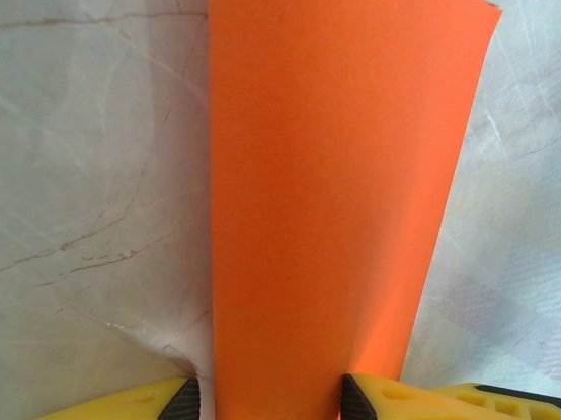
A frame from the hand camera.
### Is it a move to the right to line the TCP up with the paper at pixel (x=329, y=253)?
Yes.

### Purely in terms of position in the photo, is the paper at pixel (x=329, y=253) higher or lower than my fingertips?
Higher.

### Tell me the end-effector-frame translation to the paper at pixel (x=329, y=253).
Right 14 millimeters, up 32 millimeters, forward 10 millimeters.

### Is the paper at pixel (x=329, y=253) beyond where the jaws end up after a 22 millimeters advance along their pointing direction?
No.

